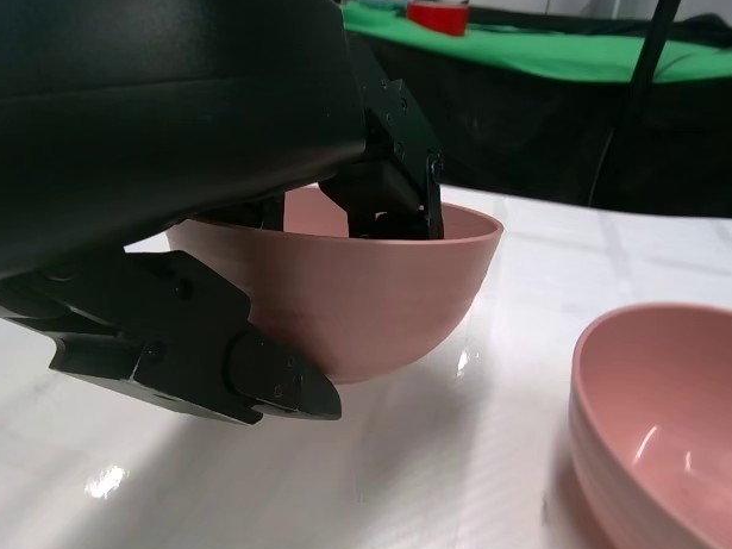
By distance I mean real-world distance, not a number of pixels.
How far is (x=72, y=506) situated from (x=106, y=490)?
0.035 ft

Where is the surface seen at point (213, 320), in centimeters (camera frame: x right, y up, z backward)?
(-3.1, -0.9, -9.6)

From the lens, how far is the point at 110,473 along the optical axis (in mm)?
173

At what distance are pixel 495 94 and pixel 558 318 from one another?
1.711ft

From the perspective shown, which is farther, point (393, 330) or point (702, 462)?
point (702, 462)

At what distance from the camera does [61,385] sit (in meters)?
0.21

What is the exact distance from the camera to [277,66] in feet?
0.24

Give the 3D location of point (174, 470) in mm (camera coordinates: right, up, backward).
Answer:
(-72, -74, -177)

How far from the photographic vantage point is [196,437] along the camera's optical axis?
0.19m

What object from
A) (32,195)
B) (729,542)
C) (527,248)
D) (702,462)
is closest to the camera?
(32,195)

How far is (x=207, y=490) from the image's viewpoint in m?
0.17

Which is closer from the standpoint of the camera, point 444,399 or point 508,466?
point 508,466

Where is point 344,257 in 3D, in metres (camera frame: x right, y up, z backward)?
(-0.005, 0.004, -0.115)

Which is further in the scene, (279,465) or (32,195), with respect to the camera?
(279,465)

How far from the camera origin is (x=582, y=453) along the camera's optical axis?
138 millimetres

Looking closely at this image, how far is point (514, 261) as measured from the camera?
34.4 cm

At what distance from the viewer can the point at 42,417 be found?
19.6cm

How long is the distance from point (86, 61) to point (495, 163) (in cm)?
74.7

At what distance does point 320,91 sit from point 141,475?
15.9cm

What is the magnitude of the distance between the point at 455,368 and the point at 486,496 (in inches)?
2.85

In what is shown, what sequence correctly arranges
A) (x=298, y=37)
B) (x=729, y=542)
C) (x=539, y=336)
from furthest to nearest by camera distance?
(x=539, y=336) → (x=729, y=542) → (x=298, y=37)

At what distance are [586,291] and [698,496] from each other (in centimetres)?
15.6

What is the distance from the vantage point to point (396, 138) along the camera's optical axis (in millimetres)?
118
